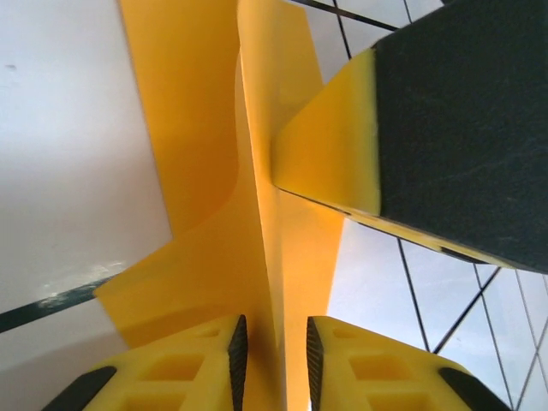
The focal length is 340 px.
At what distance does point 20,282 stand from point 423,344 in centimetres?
18.8

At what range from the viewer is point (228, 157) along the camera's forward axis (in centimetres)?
11.8

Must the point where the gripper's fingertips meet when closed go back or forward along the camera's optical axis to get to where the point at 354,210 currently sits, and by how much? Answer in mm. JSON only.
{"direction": "back", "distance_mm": 27}

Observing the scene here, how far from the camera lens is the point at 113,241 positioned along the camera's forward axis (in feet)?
0.29

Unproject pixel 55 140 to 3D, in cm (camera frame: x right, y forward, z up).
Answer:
(-5.5, 8.4, 1.7)

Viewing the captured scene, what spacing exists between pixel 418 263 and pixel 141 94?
0.17 m

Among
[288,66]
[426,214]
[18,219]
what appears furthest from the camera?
[288,66]

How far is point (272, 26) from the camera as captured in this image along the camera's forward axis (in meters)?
0.14

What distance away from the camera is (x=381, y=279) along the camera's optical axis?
0.17 metres

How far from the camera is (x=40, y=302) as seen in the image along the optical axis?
0.253 feet

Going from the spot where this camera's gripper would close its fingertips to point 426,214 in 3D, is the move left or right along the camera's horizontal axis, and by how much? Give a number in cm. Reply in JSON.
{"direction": "right", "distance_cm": 2.4}

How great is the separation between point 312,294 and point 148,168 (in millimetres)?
78

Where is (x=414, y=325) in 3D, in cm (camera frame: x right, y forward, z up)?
(7.8, 18.4, -6.4)

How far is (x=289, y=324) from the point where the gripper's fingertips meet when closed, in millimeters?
32

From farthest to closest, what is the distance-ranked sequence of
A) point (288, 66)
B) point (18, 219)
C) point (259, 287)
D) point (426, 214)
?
point (288, 66) → point (259, 287) → point (18, 219) → point (426, 214)

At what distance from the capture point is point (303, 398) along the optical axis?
0.12 meters

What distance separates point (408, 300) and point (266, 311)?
0.12 metres

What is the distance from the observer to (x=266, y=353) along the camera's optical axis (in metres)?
0.09

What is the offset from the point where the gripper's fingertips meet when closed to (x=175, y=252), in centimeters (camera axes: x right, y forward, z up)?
(-3.0, 0.6, 2.1)

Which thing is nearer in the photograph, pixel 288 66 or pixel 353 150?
pixel 353 150

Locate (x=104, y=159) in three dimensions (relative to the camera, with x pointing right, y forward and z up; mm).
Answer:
(-45, 91, 13)

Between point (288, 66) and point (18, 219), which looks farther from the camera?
point (288, 66)

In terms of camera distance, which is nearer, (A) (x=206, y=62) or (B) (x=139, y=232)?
(B) (x=139, y=232)

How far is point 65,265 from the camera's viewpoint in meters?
0.08

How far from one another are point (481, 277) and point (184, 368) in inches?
10.31

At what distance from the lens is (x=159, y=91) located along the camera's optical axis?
105 millimetres

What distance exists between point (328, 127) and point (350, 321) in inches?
4.04
